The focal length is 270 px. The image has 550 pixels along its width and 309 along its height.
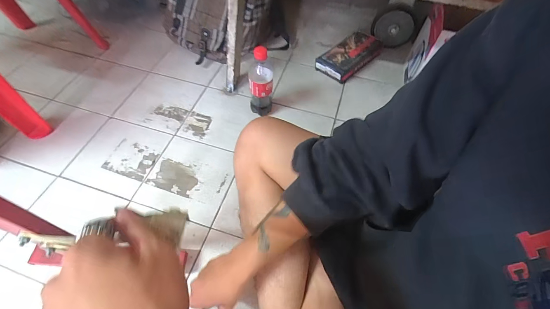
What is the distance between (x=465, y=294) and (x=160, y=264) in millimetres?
299

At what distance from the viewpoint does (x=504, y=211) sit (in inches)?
9.90

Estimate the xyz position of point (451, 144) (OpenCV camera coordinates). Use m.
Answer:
(0.165, -0.009, 0.256)

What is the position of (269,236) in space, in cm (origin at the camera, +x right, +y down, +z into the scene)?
(-0.9, 11.9, 39.5)

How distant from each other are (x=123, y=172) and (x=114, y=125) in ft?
0.482

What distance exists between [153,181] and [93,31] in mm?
499

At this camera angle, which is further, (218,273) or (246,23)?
(246,23)

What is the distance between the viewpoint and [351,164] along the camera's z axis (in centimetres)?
34.5

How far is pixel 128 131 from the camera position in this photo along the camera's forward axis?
27.82 inches

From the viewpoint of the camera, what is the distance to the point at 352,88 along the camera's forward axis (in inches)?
32.06

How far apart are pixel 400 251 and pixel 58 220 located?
65.9 centimetres

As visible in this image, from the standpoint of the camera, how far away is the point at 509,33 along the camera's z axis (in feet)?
0.680

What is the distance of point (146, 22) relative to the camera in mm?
877

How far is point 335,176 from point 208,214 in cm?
35.8

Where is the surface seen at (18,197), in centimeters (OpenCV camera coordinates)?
(-56.7, 9.5, 60.3)

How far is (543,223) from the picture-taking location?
23.7 centimetres

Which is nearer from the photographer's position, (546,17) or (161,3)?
(546,17)

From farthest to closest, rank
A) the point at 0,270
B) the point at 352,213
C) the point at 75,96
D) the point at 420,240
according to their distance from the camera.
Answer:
1. the point at 75,96
2. the point at 0,270
3. the point at 352,213
4. the point at 420,240

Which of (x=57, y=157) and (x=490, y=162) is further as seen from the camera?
(x=57, y=157)

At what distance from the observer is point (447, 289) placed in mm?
290

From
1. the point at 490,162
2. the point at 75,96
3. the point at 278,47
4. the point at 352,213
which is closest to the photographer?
the point at 490,162

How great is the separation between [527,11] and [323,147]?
9.04 inches

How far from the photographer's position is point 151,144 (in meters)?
0.690
